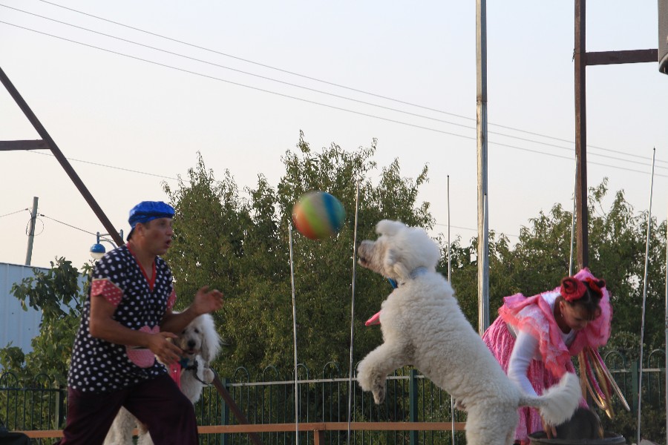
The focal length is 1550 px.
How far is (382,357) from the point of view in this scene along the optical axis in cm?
805

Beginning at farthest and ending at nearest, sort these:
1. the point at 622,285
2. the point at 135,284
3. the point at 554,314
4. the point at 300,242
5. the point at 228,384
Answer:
1. the point at 622,285
2. the point at 300,242
3. the point at 228,384
4. the point at 554,314
5. the point at 135,284

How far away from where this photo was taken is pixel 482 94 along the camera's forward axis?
55.7 ft

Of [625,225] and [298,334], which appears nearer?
[298,334]

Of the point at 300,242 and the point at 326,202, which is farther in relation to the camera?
the point at 300,242

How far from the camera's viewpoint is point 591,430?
821cm

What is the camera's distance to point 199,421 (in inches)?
739

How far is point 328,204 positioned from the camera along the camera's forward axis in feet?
33.1

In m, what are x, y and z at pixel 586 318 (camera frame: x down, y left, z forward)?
(0.53, -1.38, 8.51)

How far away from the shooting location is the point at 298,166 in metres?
41.9

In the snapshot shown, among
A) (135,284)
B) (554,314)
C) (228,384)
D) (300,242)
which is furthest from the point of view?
(300,242)

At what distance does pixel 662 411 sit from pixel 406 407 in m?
8.28

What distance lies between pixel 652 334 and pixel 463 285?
578 centimetres

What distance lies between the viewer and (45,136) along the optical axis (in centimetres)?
1287

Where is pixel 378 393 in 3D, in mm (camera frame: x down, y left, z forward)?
(888, -229, 8055)

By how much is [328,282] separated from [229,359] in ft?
16.5

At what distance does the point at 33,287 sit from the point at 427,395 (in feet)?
21.0

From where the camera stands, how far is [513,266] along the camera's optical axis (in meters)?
48.2

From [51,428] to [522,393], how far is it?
11.9 meters

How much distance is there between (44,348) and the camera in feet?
71.9

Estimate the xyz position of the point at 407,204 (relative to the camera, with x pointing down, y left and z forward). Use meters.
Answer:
(-0.49, -1.98, 41.60)

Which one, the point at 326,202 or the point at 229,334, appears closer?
the point at 326,202

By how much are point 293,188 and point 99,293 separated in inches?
1380
